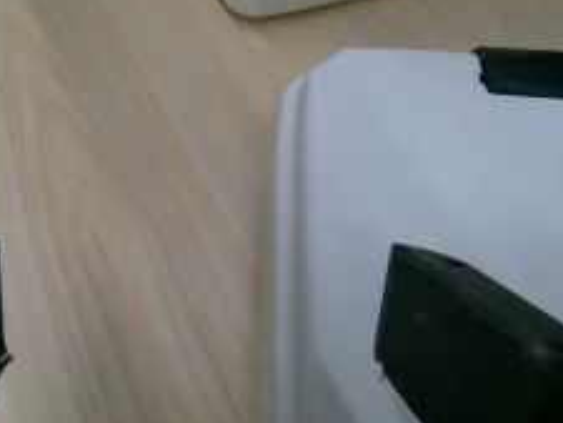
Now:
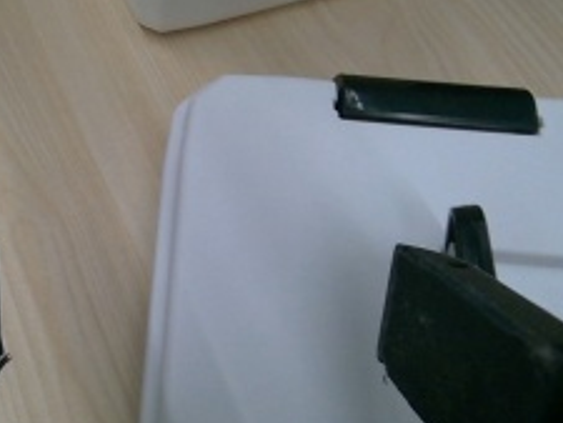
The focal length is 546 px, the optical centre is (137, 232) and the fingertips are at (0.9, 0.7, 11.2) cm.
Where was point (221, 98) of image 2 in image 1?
[343, 72]
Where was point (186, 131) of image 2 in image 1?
[303, 109]
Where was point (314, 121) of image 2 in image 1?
[457, 95]
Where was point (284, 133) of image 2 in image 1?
[423, 110]
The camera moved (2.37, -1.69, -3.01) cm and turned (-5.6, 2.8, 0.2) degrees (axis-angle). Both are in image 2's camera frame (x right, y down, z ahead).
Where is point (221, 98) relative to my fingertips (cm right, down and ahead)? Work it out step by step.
Same point in image 1: (343, 72)
Lens distortion: small
Without the rotation = (343, 72) rotated by (5.6, -2.8, -0.2) degrees = (319, 15)
Parallax in x = 319 − 221 = 98 px
Pixels from centre = 319 − 137 = 182 px
Depth = (focal length × move right − pixels from centre × move ahead) ÷ parallax = (546 × 2.37 − 182 × (-3.01)) ÷ 98 = (1294.02 − (-547.82)) ÷ 98 = 1841.84 ÷ 98 = 18.8 cm
Right of the camera = (x − centre x) × depth ÷ focal length = (221 − 137) × 18.8 ÷ 546 = 2.9 cm
Down from the camera = (y − centre y) × depth ÷ focal length = (98 − 232) × 18.8 ÷ 546 = -4.6 cm
Offset = (right, down, depth) − fingertips = (2.9, -4.6, 18.8) − (0.9, 0.7, 11.2) = (2.0, -5.3, 7.6) cm
Is that point where the fingertips would close? no
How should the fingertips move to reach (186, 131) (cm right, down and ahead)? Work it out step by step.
Same point in image 1: (303, 109)
Lens distortion: small
Without the rotation = (303, 109) rotated by (5.6, -2.8, -0.2) degrees = (278, 53)
Parallax in x = 278 − 186 = 92 px
Pixels from centre = 278 − 137 = 141 px
Depth = (focal length × move right − pixels from centre × move ahead) ÷ parallax = (546 × 2.37 − 141 × (-3.01)) ÷ 92 = (1294.02 − (-424.41)) ÷ 92 = 1718.43 ÷ 92 = 18.7 cm
Right of the camera = (x − centre x) × depth ÷ focal length = (186 − 137) × 18.7 ÷ 546 = 1.7 cm
Down from the camera = (y − centre y) × depth ÷ focal length = (131 − 232) × 18.7 ÷ 546 = -3.5 cm
Offset = (right, down, depth) − fingertips = (1.7, -3.5, 18.7) − (0.9, 0.7, 11.2) = (0.8, -4.2, 7.5) cm
Is that point where the fingertips would close? no
